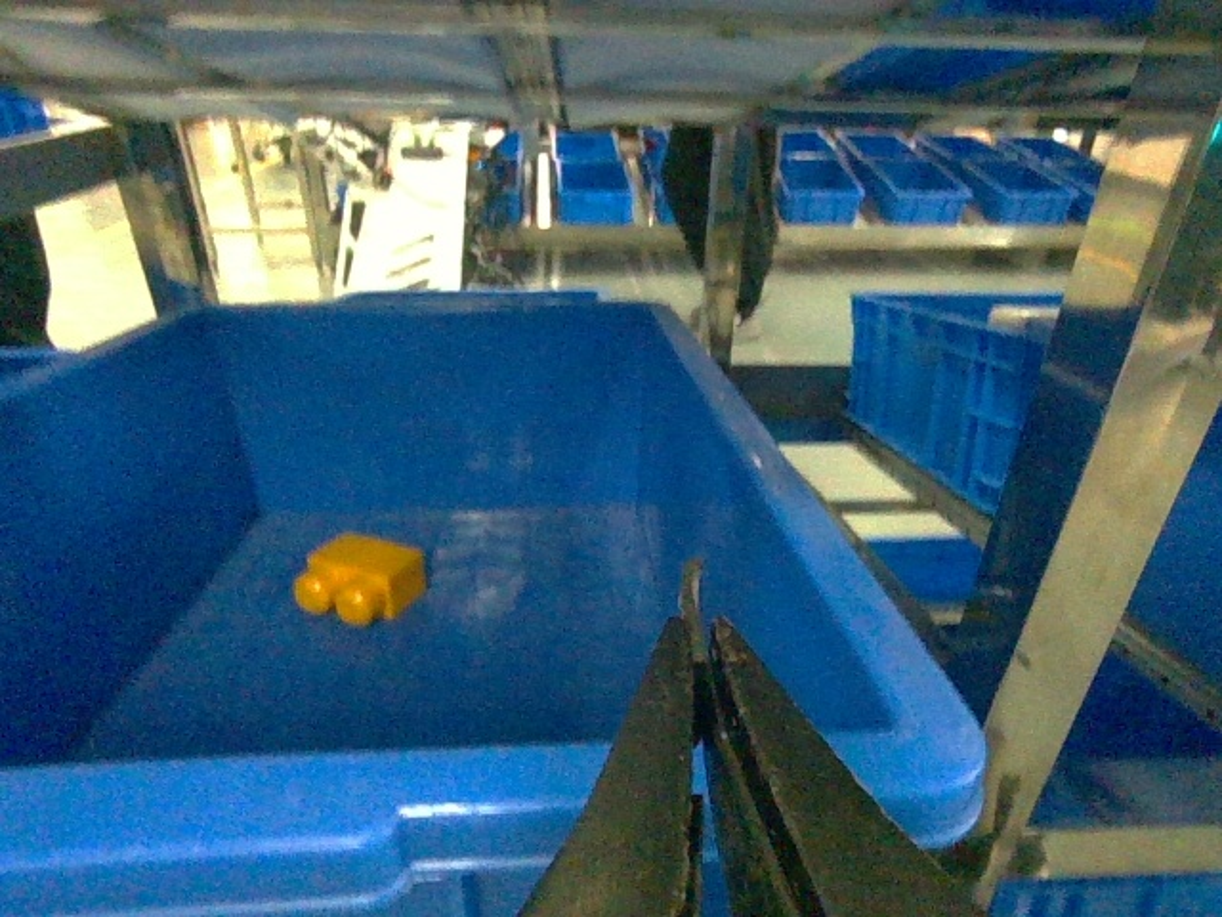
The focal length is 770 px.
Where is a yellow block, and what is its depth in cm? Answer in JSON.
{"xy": [359, 575], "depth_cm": 48.6}
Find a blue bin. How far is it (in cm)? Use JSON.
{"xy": [476, 803], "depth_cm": 13.4}
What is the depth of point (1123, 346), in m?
0.234
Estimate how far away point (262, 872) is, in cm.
13.1
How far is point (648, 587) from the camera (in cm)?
52.5
